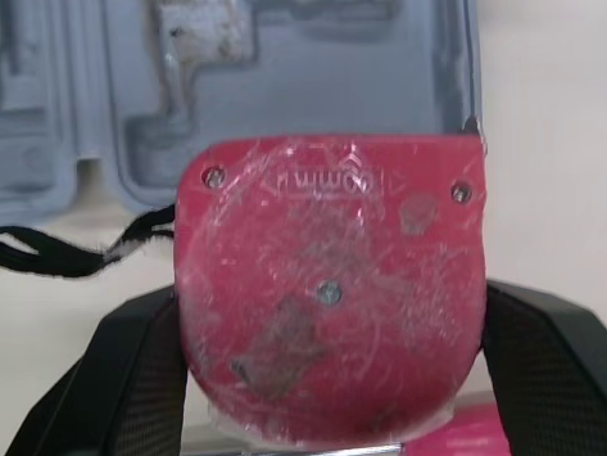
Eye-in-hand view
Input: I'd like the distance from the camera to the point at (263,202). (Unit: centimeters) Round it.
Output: 9
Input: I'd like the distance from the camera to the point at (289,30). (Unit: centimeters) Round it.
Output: 17
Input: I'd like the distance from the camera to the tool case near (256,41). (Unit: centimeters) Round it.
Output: 17
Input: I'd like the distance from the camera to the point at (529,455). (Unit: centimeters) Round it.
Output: 8
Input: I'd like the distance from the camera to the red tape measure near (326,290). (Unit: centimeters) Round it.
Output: 9
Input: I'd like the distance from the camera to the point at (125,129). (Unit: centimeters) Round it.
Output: 16
